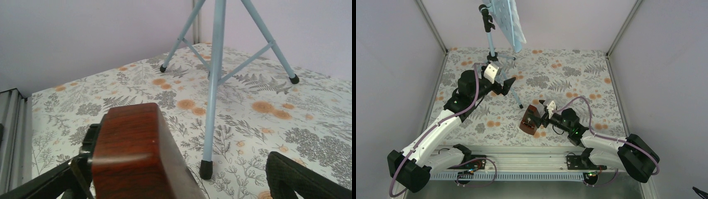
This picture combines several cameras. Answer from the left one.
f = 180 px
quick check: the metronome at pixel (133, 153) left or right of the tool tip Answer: The answer is left.
